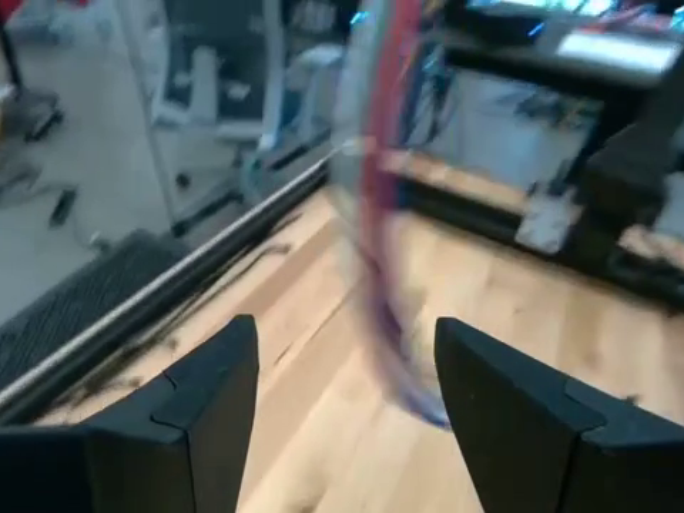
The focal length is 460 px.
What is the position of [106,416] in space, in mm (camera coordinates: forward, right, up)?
(59, -32, -22)

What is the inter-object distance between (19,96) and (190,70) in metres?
1.453

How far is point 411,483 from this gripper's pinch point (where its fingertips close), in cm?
29.7

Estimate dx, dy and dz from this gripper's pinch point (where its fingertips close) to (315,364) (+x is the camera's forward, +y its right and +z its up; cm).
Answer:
(32.5, -2.8, -8.2)

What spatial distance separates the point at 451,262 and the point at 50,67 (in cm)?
359.5

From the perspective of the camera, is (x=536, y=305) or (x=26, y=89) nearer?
(x=536, y=305)

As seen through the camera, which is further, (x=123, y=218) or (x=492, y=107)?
(x=492, y=107)

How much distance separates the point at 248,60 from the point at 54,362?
4.447ft

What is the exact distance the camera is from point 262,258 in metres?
0.545

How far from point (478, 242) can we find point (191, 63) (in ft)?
4.391

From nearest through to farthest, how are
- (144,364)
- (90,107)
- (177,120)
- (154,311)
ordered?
(144,364) < (154,311) < (177,120) < (90,107)

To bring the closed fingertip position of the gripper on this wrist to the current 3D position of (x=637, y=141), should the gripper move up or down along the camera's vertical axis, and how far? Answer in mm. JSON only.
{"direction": "up", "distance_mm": 138}

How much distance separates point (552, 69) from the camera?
0.800m

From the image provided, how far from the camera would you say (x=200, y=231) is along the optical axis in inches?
73.33

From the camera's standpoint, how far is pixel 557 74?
0.801 metres

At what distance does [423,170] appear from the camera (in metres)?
0.749

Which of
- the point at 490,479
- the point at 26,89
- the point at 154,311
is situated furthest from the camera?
the point at 26,89

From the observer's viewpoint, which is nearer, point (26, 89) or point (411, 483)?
point (411, 483)

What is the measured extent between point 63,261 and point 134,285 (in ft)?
3.531

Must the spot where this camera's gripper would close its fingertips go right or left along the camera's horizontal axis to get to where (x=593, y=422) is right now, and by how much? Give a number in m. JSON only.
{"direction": "right", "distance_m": 0.030}

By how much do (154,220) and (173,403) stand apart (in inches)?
80.96

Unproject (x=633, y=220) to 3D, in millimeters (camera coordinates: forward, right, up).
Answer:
(526, 319, 40)

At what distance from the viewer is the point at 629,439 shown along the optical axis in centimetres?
5.7

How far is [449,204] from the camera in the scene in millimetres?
662

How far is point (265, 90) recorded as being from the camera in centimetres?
154.2

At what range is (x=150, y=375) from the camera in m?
0.399

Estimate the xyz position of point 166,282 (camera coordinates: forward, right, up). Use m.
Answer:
(0.475, -0.186, -0.028)
